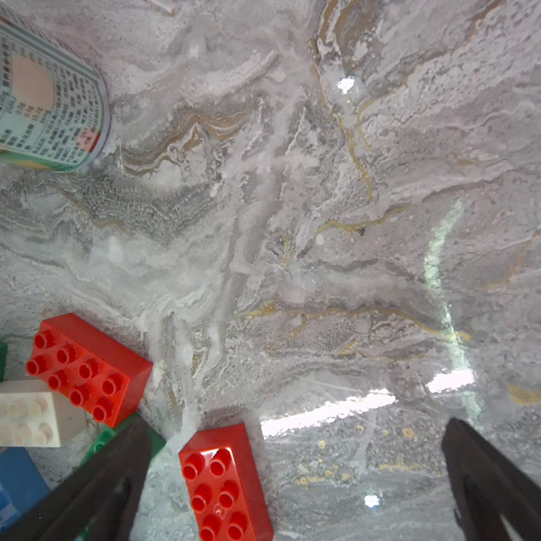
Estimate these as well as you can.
<question>Measure the sideways offset of the joined light-blue block seen at (6, 487) from the jaws. In inches, please. Number only. Positive means right.</question>
<answer>-7.2</answer>
<question>the white brick seen at (24, 415) less than 20 in from the end effector fingertips
Answer yes or no.</question>
<answer>yes</answer>
<question>Quick check: fingertips to the joined light-blue block seen at (6, 487), along the approach axis, how far? In inches, please. Number only.</question>
<answer>2.0</answer>
<question>How much up or down, in gripper terms, separates the jaws' aim from the joined light-blue block seen at (6, 487)? In inches, please. Number only. Positive means up.</question>
<answer>-4.6</answer>
